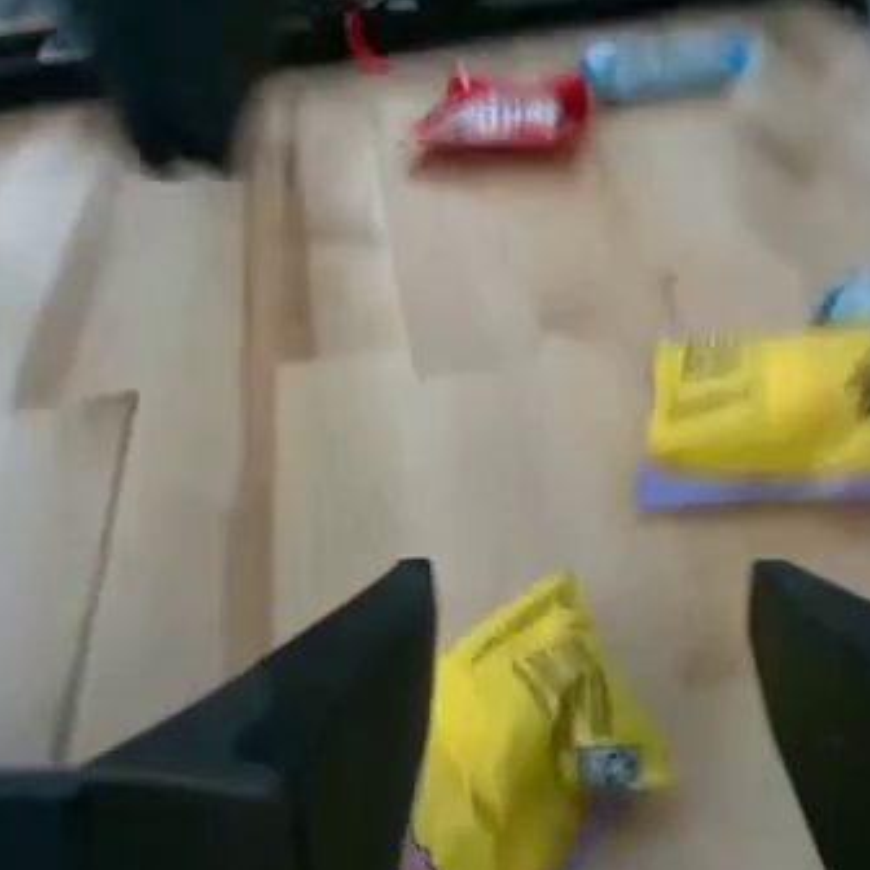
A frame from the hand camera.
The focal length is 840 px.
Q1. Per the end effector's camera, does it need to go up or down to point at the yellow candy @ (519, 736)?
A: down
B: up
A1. A

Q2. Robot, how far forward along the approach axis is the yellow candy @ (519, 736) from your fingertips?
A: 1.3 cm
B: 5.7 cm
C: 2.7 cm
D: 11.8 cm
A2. C

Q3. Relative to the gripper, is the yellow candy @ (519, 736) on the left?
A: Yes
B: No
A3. A

